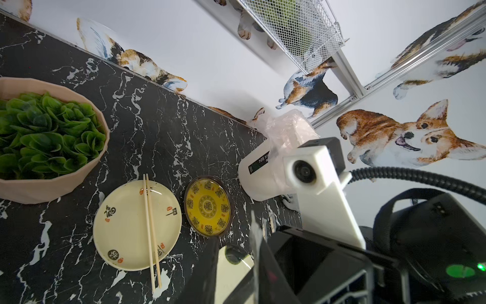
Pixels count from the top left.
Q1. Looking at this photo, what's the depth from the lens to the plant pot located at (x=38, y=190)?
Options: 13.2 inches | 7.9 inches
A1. 7.9 inches

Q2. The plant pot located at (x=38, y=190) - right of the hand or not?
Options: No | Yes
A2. No

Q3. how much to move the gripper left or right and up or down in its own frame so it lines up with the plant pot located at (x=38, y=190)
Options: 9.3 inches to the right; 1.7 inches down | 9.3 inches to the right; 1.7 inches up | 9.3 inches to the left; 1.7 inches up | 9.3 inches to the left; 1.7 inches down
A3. 9.3 inches to the left; 1.7 inches down

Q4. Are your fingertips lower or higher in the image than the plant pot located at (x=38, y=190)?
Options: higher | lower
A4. lower

